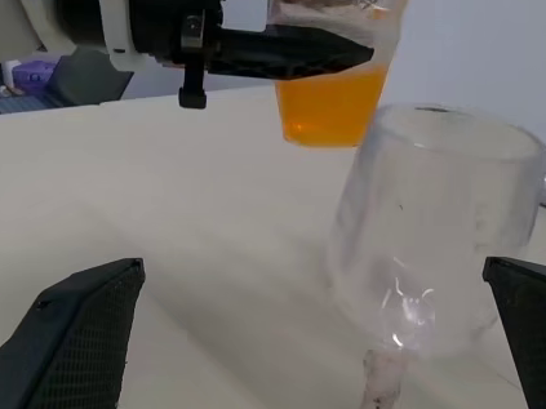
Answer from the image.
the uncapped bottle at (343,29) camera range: 22.0 cm
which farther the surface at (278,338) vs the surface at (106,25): the surface at (278,338)
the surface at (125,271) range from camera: 9.3 cm
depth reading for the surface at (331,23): 21.9 cm
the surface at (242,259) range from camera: 39.6 cm
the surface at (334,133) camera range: 27.3 cm
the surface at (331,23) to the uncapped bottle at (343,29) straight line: 0.6 cm
